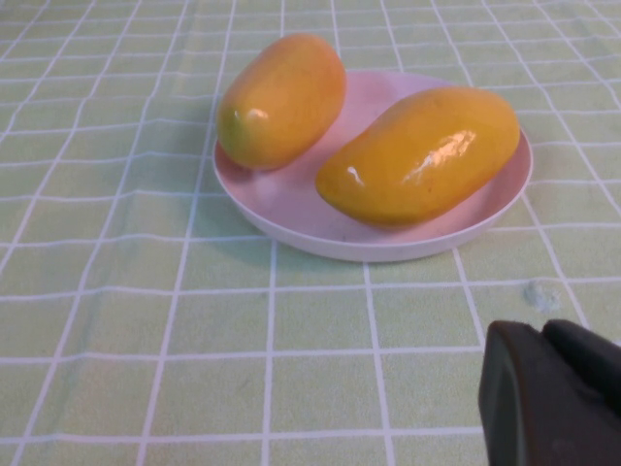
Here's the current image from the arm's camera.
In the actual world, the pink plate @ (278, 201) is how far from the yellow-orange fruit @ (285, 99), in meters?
roughly 0.060m
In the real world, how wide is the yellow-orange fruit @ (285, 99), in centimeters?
It measures about 6.1cm.
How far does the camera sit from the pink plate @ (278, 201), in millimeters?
Depth: 342mm.
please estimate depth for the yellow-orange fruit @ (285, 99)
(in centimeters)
About 31.4cm.
